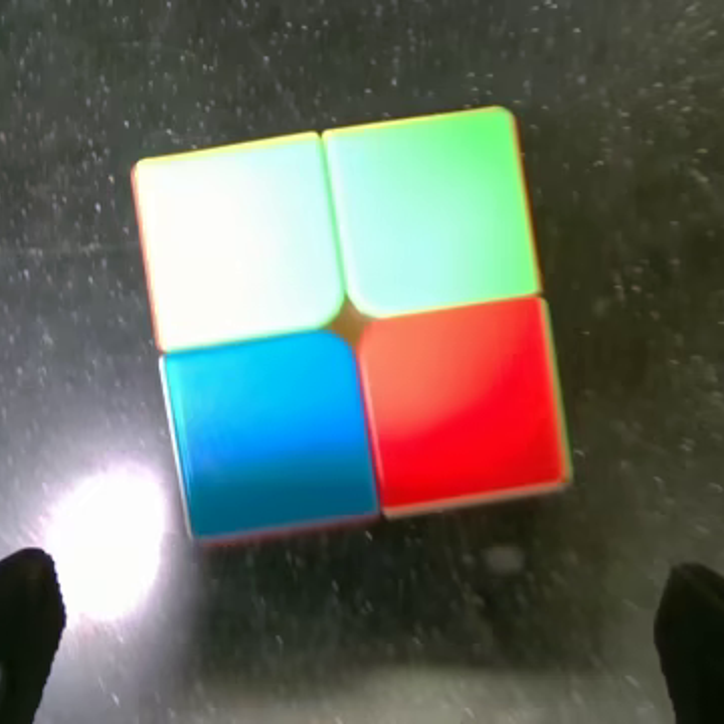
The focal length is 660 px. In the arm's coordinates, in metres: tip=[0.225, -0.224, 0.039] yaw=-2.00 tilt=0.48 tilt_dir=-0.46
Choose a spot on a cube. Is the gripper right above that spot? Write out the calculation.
Cube: pixel (348, 328)
Where the gripper would land: (360, 519)
Gap right in the image ≈ -0.002 m
Gap up in the image ≈ 0.036 m
Image right, in the arm's axes = (cos(yaw), sin(yaw)) = (cos(-2.00), sin(-2.00)) = (-0.416, -0.909)
Image up, in the arm's axes = (-sin(yaw), cos(yaw)) = (0.909, -0.416)
Move = gap right * image right + gap up * image up = -0.002 * (-0.416, -0.909) + 0.036 * (0.909, -0.416) = (0.034, -0.013) m
Goal = tip + move = (0.225, -0.224) + (0.034, -0.013) = (0.259, -0.237) m
Distance to move = sqrt(0.034^2 + (-0.013)^2) = 0.036 m
Lined up (within 0.02 m)? 0.036 >= 0.02, so no
